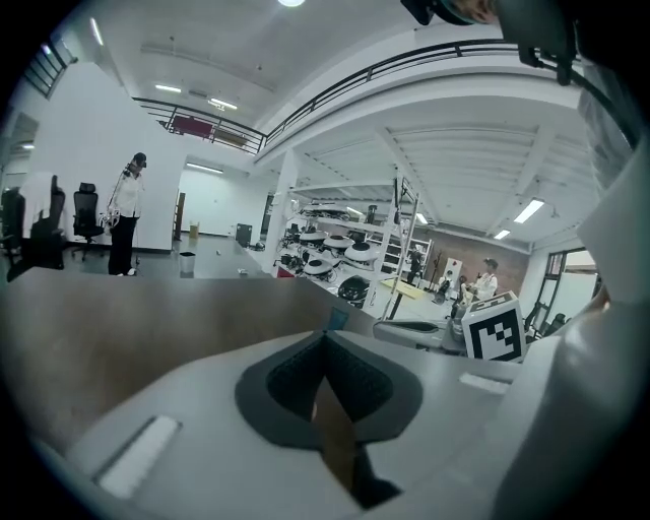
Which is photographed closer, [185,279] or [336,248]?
[185,279]

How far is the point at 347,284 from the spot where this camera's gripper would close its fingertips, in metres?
1.44

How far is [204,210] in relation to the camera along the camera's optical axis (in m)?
4.29

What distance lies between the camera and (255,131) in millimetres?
3727

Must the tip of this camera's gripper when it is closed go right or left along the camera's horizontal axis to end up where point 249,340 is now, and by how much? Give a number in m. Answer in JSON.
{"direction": "left", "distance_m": 0.162}

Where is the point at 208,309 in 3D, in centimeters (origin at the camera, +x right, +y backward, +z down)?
(-29.2, -32.7, 13.2)

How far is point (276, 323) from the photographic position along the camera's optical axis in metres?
0.36

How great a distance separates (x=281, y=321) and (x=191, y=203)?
5786 millimetres

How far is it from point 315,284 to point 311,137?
2312 mm

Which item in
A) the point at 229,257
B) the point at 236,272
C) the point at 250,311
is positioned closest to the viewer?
the point at 250,311

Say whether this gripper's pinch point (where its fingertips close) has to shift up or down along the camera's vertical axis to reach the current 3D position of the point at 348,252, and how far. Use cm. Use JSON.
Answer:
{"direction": "up", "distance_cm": 10.2}

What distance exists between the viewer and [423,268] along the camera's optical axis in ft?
16.95

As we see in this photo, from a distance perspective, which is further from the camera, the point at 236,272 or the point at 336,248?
the point at 236,272

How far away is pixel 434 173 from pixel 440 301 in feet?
12.85

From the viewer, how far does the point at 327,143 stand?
86.66 inches

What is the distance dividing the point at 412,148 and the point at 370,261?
2008mm

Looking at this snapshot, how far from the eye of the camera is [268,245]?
276.1 cm

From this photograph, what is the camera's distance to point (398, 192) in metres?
1.12

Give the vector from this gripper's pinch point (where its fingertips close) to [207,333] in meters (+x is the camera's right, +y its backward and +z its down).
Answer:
(-0.246, -0.142, 0.104)

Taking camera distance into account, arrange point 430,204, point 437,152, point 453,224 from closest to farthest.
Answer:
point 437,152 → point 430,204 → point 453,224

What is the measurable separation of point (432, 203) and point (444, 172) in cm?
194.4

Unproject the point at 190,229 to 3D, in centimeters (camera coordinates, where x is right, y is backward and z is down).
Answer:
(-400.9, -374.0, -85.4)

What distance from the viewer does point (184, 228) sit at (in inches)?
155.49

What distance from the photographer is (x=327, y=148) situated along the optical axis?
264.4cm

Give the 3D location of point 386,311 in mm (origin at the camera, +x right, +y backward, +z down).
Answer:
(750, -1708, 647)

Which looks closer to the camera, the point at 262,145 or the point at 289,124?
the point at 289,124

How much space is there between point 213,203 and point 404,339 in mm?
6054
